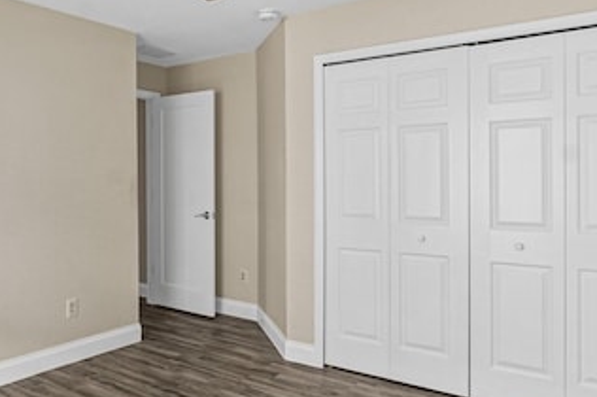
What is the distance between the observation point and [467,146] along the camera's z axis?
136 inches

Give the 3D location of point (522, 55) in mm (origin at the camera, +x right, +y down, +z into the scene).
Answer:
(1172, -771, 3308)

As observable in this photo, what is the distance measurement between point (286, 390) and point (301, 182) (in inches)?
53.4

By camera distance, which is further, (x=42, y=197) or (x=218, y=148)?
(x=218, y=148)

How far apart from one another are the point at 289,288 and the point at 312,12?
1897 millimetres

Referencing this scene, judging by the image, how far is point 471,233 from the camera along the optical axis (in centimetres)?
348

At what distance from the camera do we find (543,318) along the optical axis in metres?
3.31

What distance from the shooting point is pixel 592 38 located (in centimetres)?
313

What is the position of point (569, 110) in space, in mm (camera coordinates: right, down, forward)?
(1352, -454, 3194)

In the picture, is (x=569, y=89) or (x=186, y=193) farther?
(x=186, y=193)

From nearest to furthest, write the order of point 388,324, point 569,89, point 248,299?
point 569,89 → point 388,324 → point 248,299

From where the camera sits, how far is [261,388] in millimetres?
3540

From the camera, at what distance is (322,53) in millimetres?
3877

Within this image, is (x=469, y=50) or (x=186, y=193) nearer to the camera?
(x=469, y=50)

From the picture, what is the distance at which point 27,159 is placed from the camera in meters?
3.49

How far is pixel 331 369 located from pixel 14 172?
95.9 inches

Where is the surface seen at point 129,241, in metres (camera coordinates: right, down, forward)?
(-1.31, 0.33, 4.30)

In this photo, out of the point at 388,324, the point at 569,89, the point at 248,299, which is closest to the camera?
the point at 569,89

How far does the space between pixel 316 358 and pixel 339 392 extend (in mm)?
458

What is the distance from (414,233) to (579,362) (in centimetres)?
104

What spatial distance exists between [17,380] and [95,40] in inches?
93.2

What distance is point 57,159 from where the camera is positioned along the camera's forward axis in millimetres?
3697

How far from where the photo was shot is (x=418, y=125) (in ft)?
11.8
